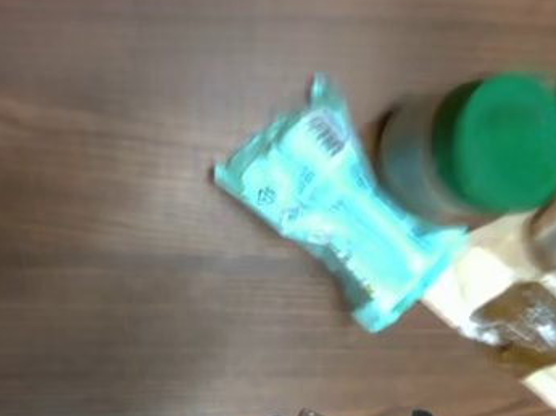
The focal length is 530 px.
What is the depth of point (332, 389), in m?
0.316
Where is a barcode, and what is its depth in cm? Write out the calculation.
Pixel: (323, 128)
Endpoints: (314, 117), (339, 150)
Size in pixels = √((339 - 314)² + (150 - 117)²) = 41 px
Actual size ≈ 2.2 cm
Depth = focal length × actual size / size in pixels = 530 × 2.2 / 41 = 28.4 cm
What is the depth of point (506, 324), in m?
0.336
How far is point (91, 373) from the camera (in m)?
0.270
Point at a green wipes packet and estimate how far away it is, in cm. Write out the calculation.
Pixel: (298, 174)
Endpoints: (269, 128), (421, 293)
Size in pixels = √((421 - 269)² + (293 - 128)²) = 224 px
Actual size ≈ 12.0 cm
Depth = focal length × actual size / size in pixels = 530 × 12.0 / 224 = 28.4 cm
